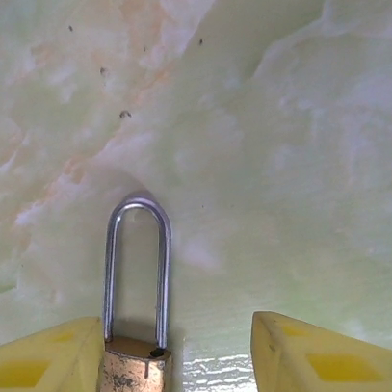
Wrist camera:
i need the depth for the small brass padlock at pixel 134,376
~12.8 centimeters
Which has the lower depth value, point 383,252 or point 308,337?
Point 308,337
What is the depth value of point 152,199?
~13.6 centimeters
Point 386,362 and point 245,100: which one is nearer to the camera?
Point 386,362
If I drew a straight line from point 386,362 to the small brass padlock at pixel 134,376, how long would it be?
~8.7 centimeters
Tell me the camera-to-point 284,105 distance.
~12.0 centimeters
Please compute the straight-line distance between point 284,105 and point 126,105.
~5.6 centimeters
